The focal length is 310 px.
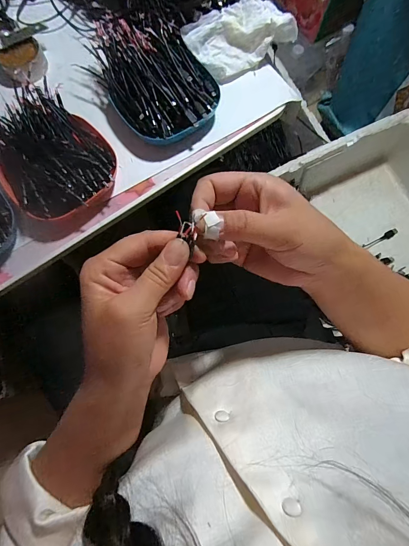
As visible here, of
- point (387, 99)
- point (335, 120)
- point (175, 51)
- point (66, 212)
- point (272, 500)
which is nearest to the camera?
point (272, 500)

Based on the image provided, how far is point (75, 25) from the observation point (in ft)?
1.612

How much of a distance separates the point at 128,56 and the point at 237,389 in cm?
43.6

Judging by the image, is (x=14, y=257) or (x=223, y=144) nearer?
(x=14, y=257)

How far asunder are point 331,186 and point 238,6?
476 millimetres

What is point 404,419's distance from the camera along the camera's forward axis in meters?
0.200

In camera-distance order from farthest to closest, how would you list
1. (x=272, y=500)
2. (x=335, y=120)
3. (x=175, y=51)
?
(x=335, y=120)
(x=175, y=51)
(x=272, y=500)

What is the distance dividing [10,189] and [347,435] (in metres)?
0.441

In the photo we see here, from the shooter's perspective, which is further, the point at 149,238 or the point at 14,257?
the point at 14,257

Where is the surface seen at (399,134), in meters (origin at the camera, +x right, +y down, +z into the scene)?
(0.431, -0.305, 0.679)

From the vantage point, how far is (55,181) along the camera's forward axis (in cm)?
36.6

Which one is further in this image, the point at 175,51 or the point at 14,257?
the point at 175,51

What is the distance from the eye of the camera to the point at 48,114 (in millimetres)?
389

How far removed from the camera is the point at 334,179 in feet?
2.544

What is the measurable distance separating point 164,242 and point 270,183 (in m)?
0.088

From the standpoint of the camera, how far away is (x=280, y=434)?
21.4cm

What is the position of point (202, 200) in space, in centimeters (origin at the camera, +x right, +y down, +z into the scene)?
(-0.2, -5.2, 21.9)

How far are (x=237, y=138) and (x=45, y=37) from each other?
33.9 cm

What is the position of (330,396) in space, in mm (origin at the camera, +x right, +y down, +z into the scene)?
(95, 93, 229)

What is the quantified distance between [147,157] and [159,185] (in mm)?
48

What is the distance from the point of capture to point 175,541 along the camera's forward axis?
0.170 metres

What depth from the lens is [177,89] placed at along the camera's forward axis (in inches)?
16.36

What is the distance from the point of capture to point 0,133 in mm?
381
